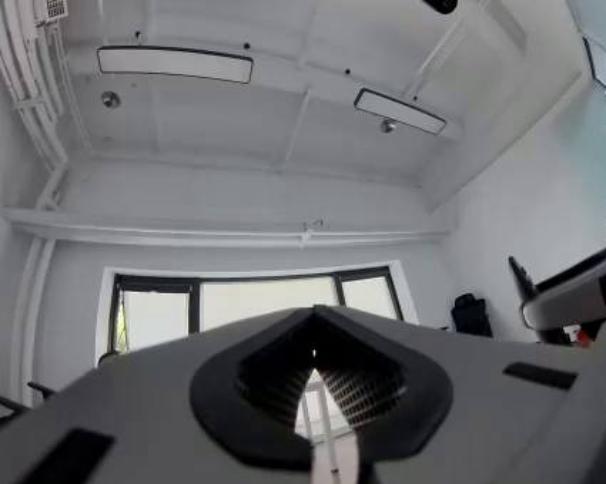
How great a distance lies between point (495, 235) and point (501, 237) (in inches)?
3.57

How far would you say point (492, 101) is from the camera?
2.028 metres

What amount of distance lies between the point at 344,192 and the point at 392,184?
3.685 feet

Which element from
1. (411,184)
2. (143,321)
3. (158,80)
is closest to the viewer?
(158,80)

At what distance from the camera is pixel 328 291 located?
2.831m

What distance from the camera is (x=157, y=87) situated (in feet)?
5.283

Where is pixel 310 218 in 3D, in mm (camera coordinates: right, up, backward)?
(87, 286, -2611)

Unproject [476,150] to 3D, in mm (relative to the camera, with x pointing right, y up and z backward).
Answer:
(2663, 1305, -2507)

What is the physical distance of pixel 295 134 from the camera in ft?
7.538

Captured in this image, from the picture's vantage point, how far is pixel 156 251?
6.563ft

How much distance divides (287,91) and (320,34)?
68.7 cm

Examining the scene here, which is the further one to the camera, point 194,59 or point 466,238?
point 466,238

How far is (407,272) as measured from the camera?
114.05 inches

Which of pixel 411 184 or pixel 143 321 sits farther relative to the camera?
pixel 411 184

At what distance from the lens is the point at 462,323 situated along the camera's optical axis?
2.626 meters

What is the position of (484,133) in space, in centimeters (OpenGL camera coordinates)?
(271.9, 152.3, -233.1)

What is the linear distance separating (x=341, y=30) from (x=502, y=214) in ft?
10.106

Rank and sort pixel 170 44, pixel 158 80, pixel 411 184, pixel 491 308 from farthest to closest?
1. pixel 411 184
2. pixel 491 308
3. pixel 158 80
4. pixel 170 44

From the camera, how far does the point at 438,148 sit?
3030 mm

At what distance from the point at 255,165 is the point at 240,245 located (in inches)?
45.94

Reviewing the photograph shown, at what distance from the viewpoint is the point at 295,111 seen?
218.7 cm

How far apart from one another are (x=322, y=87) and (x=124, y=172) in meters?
2.481

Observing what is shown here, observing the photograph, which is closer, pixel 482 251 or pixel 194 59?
pixel 194 59
